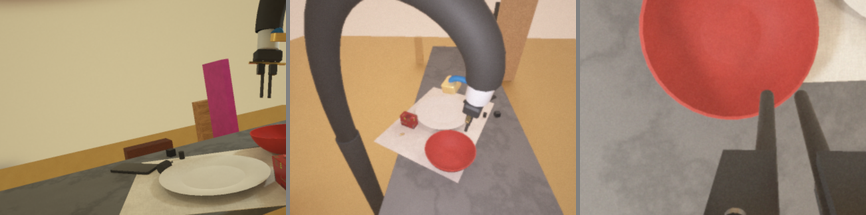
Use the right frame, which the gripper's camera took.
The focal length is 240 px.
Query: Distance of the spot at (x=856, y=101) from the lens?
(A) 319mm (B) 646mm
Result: A
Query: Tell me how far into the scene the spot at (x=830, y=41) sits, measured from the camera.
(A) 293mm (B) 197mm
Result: A
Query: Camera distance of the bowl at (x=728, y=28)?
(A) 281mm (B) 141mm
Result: A
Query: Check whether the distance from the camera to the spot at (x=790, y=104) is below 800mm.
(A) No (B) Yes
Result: B
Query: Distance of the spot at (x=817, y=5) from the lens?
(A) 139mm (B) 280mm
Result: B
